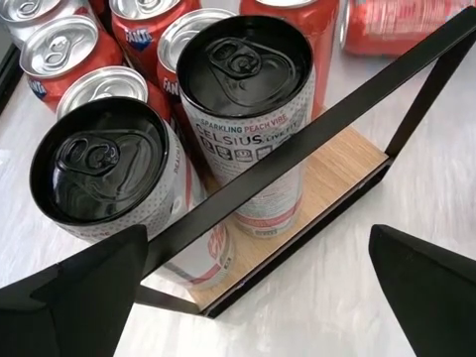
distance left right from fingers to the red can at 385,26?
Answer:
It comes to 0.150 meters right.
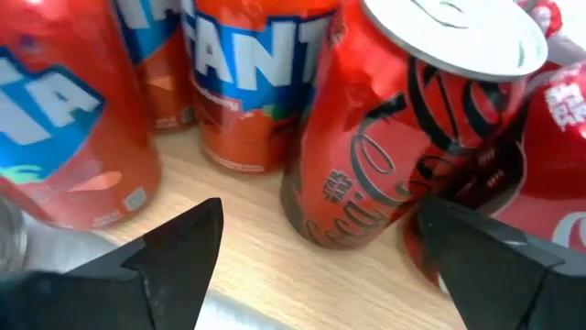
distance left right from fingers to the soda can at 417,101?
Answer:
It comes to 0.024 meters right.
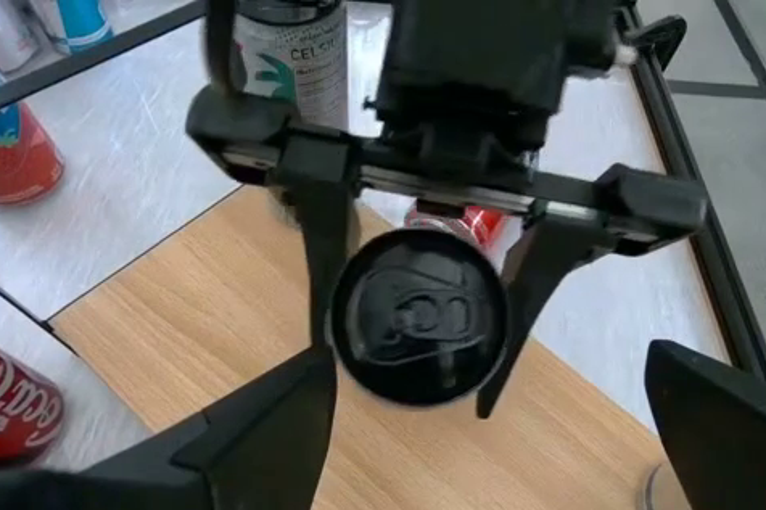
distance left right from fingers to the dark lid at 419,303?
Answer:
It comes to 0.018 meters left.
